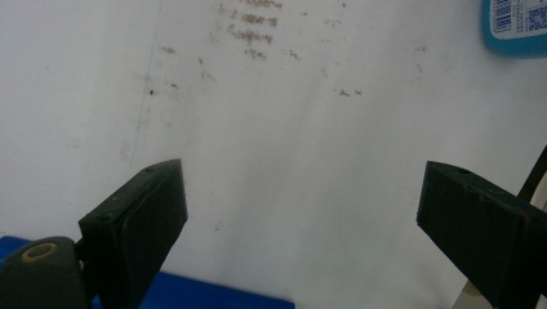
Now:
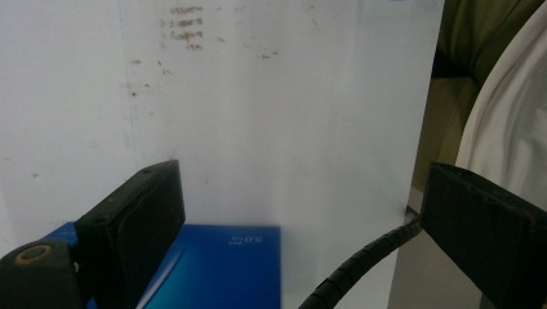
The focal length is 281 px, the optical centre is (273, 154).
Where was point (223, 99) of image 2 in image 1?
[272, 132]
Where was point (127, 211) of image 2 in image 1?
on the gripper
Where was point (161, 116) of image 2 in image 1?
[182, 131]
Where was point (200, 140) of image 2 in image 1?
[225, 176]
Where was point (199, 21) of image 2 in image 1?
[273, 22]
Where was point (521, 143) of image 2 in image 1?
out of view
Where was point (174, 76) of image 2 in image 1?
[216, 84]
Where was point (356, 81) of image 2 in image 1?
[444, 154]
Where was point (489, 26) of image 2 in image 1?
out of view
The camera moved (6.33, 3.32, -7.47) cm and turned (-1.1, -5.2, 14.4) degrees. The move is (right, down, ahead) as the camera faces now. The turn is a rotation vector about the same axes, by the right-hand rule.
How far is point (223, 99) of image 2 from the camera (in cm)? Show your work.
Match in image 1: (272, 132)
Lens distortion: small
Corrected for the turn = (272, 132) rotated by (1.1, 5.2, -14.4) degrees = (291, 124)
Shift in x = 291 − 223 = 68 px
Pixels from centre = 291 − 273 = 18 px
Depth = (focal length × move right − pixels from centre × move ahead) ÷ shift = (281 × 6.33 − 18 × (-7.47)) ÷ 68 = (1778.73 − (-134.46)) ÷ 68 = 1913.19 ÷ 68 = 28.1 cm
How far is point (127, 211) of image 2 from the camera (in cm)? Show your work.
Match in image 1: it moves with the camera, so can't triangulate
Depth by eye ≈ 6.6 cm
